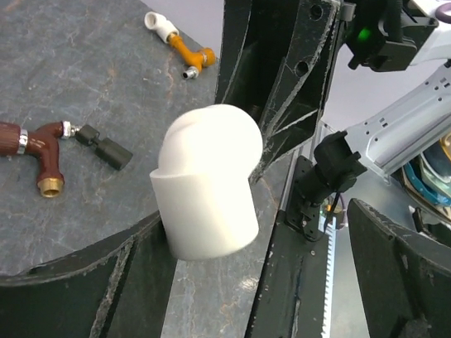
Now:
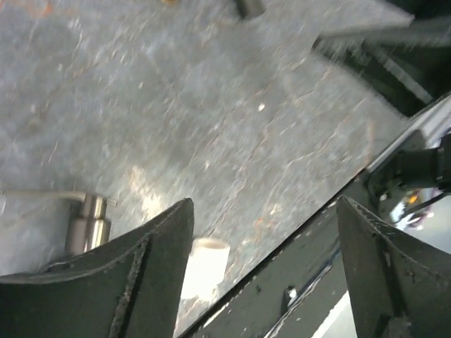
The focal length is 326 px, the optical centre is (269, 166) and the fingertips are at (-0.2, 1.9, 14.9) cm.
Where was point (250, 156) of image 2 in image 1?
[186, 263]
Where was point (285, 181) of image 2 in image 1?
[224, 263]
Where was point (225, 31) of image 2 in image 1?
[111, 186]
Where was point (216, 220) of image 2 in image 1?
[189, 330]
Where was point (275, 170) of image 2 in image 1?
[211, 260]
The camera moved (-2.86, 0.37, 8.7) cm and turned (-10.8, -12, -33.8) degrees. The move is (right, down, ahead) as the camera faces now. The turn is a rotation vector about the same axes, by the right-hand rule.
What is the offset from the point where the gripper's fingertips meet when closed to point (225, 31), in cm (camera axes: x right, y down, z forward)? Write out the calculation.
In image 1: (111, 186)
Lens distortion: small
Corrected for the turn = (111, 186) rotated by (10.8, 12, 33.8) degrees = (214, 60)
Parallax in y = 60 - 31 = 29 px
Pixels from centre = 60 - 166 = -106 px
Depth = (focal length * move down - pixels from centre * move ahead) / parallax = (326 * 0.37 - (-106) * 8.7) / 29 = (120.62 - (-922.2)) / 29 = 1042.82 / 29 = 36.0 cm
Right of the camera = (x - centre x) * depth / focal length = (225 - 269) * 36.0 / 326 = -4.9 cm
Down from the camera = (y - centre y) * depth / focal length = (31 - 166) * 36.0 / 326 = -14.9 cm
Offset = (right, down, depth) - fingertips = (-4.9, -14.9, 36.0) - (-0.2, 1.9, 14.9) = (-4.7, -16.8, 21.1) cm
Between the fingers? no
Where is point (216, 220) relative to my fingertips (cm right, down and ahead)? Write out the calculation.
In image 1: (189, 330)
Lens distortion: small, but the shift is too small to rely on once the turn is undone
Depth: about 33.0 cm
Right of the camera = (x - centre x) * depth / focal length = (216 - 269) * 33.0 / 326 = -5.4 cm
Down from the camera = (y - centre y) * depth / focal length = (220 - 166) * 33.0 / 326 = 5.5 cm
Offset = (right, down, depth) - fingertips = (-5.4, 5.5, 33.0) - (-0.2, 1.9, 14.9) = (-5.2, 3.6, 18.1) cm
Between the fingers? no
